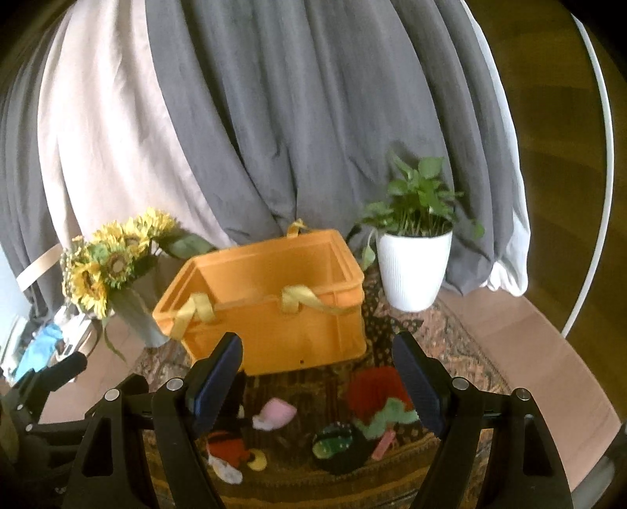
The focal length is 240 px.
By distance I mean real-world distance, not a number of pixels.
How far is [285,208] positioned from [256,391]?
1.169ft

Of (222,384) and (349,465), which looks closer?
(222,384)

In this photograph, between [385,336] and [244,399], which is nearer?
[244,399]

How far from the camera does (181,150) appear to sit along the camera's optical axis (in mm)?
454

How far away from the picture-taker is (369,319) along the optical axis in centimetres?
42.6

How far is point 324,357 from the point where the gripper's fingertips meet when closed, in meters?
0.23

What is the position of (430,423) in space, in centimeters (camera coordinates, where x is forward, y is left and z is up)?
(6.4, -3.9, -5.3)

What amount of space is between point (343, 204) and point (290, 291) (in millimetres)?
266

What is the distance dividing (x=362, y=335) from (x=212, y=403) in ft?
1.04

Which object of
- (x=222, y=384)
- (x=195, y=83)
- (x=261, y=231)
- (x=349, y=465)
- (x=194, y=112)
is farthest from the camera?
(x=261, y=231)

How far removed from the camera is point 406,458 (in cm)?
20.0

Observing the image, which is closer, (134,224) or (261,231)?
(134,224)

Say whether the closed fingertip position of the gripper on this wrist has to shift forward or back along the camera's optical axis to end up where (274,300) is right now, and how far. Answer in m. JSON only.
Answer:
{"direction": "forward", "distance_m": 0.146}

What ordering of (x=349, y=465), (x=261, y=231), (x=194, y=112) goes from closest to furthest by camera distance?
(x=349, y=465)
(x=194, y=112)
(x=261, y=231)

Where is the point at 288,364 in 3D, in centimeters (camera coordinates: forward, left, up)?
(33.2, 4.2, -13.8)

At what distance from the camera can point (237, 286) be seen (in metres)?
0.46

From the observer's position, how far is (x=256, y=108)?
36.9cm

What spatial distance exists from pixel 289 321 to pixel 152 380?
0.31 metres

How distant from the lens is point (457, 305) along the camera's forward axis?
1.353 ft

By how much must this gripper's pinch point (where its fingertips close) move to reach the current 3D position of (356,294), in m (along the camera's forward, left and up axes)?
(0.160, -0.046, 0.006)

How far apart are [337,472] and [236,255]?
38.3 centimetres

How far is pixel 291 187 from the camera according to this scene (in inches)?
18.63

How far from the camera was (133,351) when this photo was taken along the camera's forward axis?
40.8 cm

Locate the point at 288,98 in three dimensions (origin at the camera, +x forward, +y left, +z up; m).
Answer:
(0.384, 0.056, 0.335)

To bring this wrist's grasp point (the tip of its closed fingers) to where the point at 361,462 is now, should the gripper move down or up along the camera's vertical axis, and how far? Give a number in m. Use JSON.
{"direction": "down", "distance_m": 0.163}

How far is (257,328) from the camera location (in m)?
0.29

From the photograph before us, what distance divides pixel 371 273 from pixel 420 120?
339 millimetres
